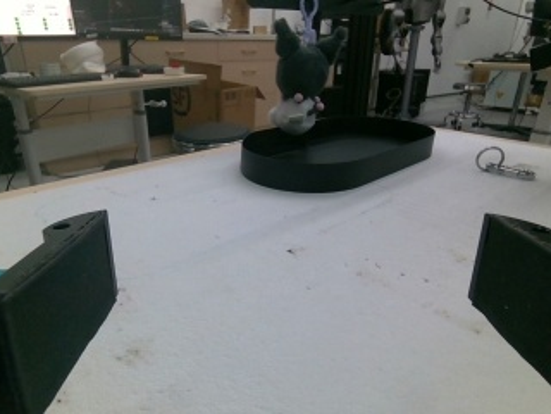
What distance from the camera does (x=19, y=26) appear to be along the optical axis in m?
1.349

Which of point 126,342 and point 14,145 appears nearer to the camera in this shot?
point 126,342

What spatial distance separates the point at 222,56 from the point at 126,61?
85.5 cm

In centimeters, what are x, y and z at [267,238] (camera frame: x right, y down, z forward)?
(-0.6, 2.4, 28.0)

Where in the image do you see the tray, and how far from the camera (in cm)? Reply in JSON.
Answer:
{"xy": [321, 176], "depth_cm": 36.3}

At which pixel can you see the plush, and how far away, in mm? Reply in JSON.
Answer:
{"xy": [298, 75], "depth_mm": 453}

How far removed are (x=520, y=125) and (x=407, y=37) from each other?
4.341ft

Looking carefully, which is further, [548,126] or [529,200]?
[548,126]

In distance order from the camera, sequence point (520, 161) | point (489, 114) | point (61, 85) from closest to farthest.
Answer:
point (520, 161)
point (61, 85)
point (489, 114)

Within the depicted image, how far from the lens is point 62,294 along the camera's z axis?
69 millimetres

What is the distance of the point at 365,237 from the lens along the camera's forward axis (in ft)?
0.941

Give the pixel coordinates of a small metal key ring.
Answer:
(503, 164)

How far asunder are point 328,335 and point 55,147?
5.992ft

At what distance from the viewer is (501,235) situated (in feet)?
0.290

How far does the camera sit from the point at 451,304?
21.6 cm

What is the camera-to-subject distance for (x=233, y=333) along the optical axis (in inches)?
7.36

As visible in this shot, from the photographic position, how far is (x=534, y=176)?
1.396ft

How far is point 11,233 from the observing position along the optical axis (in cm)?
27.5

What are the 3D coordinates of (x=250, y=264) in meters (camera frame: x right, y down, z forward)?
(-0.017, 0.038, 0.247)

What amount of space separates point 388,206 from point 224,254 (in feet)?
0.544
